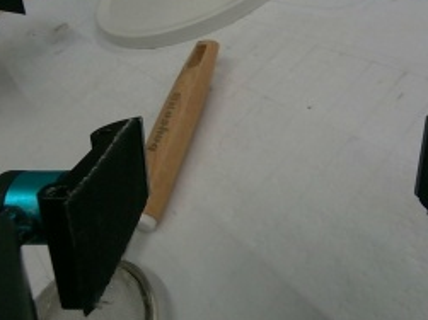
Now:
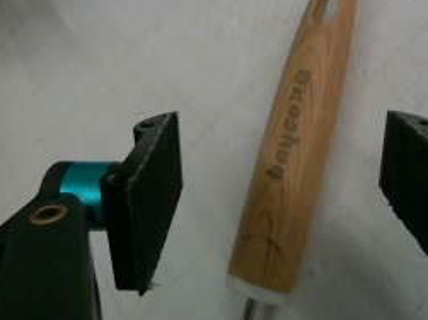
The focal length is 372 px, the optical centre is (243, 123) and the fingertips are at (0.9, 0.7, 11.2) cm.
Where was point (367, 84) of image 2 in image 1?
[222, 107]
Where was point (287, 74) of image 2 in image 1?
[168, 96]
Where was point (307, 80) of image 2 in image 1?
[178, 98]
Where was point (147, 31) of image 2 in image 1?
[87, 90]
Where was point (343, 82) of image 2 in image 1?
[204, 103]
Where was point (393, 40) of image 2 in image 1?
[240, 80]
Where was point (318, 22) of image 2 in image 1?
[189, 68]
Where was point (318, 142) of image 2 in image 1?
[181, 131]
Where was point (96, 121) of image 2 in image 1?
[41, 150]
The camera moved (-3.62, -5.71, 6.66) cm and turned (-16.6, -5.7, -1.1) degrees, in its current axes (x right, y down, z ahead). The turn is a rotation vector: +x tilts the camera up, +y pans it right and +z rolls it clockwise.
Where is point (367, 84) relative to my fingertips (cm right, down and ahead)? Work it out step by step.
Same point in image 1: (222, 107)
Lens distortion: small
With the camera's turn undone = (222, 107) rotated by (16.6, 5.7, 1.1) degrees = (261, -6)
Shift in x = 261 - 367 = -106 px
Pixels from centre = 261 - 243 = 18 px
Depth = (focal length × move right - pixels from centre × move ahead) / shift = (372 × (-3.62) - 18 × 6.66) / (-106) = (-1346.64 - 119.88) / (-106) = -1466.52 / (-106) = 13.8 cm
Right of the camera = (x - centre x) × depth / focal length = (367 - 243) × 13.8 / 372 = 4.6 cm
Down from the camera = (y - centre y) × depth / focal length = (84 - 123) × 13.8 / 372 = -1.4 cm
Offset = (right, down, depth) - fingertips = (4.6, -1.4, 13.8) - (0.9, 0.7, 11.2) = (3.7, -2.1, 2.6) cm
Would the fingertips close on that exact spot? no
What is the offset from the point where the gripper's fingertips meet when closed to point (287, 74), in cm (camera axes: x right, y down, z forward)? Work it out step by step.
Same point in image 1: (168, 96)
Lens distortion: small
With the camera's turn undone = (168, 96) rotated by (16.6, 5.7, 1.1) degrees = (204, -18)
Shift in y = -18 - 74 = -92 px
Pixels from centre = -18 - 123 = -141 px
Depth = (focal length × move down - pixels from centre × move ahead) / shift = (372 × (-5.71) - (-141) × 6.66) / (-92) = (-2124.12 - (-939.06)) / (-92) = -1185.06 / (-92) = 12.9 cm
Right of the camera = (x - centre x) × depth / focal length = (287 - 243) × 12.9 / 372 = 1.5 cm
Down from the camera = (y - centre y) × depth / focal length = (74 - 123) × 12.9 / 372 = -1.7 cm
Offset = (right, down, depth) - fingertips = (1.5, -1.7, 12.9) - (0.9, 0.7, 11.2) = (0.6, -2.4, 1.7) cm
Would the fingertips close on that exact spot? no
